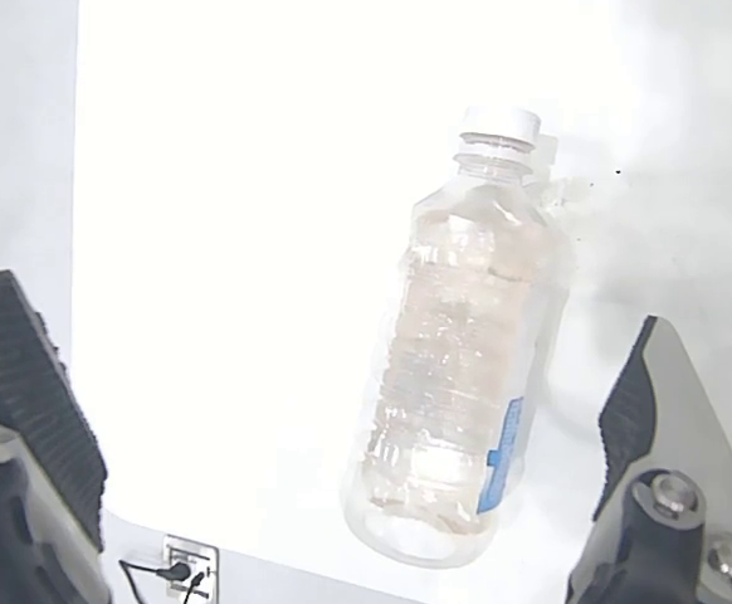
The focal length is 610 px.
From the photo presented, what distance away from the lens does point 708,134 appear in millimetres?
245

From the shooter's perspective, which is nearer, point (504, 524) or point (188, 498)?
point (504, 524)

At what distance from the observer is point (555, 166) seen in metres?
0.263

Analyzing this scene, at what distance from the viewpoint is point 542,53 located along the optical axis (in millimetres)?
261

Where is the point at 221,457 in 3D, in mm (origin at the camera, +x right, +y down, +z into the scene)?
(-79, 86, 329)

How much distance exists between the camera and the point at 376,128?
28.6 cm

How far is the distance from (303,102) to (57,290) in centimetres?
100.1

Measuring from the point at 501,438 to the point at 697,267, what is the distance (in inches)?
4.24

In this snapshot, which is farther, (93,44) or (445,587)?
(93,44)

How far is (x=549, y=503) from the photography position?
0.276 metres

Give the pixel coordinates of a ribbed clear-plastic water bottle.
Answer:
[460, 355]

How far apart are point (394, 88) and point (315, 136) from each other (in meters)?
0.045

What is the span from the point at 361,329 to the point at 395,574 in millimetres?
125

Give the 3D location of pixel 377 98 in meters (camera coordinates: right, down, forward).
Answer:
(0.006, -0.097, 0.285)

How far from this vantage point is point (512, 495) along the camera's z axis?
280 mm

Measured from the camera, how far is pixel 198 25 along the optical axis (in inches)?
12.28

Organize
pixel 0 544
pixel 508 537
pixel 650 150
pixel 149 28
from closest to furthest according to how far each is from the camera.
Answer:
pixel 0 544 → pixel 650 150 → pixel 508 537 → pixel 149 28

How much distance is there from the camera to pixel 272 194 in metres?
0.306
